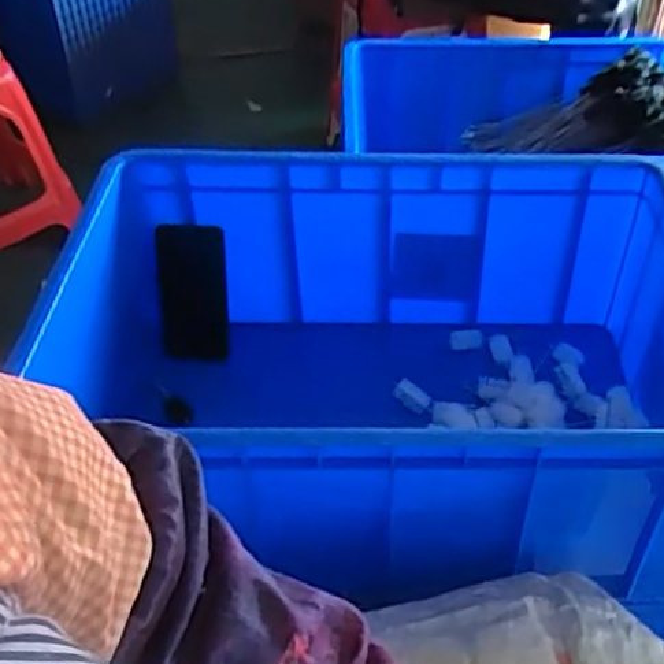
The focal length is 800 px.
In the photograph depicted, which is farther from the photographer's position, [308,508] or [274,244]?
[274,244]

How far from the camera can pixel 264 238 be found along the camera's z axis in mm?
986

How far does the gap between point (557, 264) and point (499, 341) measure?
0.12 meters

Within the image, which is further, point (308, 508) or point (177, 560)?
point (308, 508)

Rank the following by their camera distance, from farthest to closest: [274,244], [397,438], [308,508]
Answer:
[274,244] > [308,508] > [397,438]

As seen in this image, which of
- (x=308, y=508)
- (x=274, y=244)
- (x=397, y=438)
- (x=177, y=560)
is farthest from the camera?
(x=274, y=244)

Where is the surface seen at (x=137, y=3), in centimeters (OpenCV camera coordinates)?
(-59.4, -102.2, 260.2)

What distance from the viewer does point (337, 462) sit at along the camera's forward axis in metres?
0.61

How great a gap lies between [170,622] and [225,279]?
66.3cm

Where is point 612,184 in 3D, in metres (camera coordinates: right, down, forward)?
(0.318, -0.165, 0.878)

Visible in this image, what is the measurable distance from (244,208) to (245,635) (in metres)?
0.66

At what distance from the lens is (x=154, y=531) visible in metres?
0.37

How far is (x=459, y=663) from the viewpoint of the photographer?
532 millimetres

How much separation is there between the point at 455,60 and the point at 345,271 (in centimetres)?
78.0

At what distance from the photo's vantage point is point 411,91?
1644mm

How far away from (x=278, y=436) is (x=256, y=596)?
0.717 feet

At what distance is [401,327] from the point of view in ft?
3.41

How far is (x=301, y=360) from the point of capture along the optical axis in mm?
1052

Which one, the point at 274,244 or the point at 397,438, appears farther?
the point at 274,244

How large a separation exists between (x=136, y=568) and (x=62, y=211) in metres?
1.84

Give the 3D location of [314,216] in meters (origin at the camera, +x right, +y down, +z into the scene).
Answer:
(-0.017, -0.134, 0.955)

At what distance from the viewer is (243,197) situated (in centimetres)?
94.7

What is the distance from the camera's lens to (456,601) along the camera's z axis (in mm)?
642
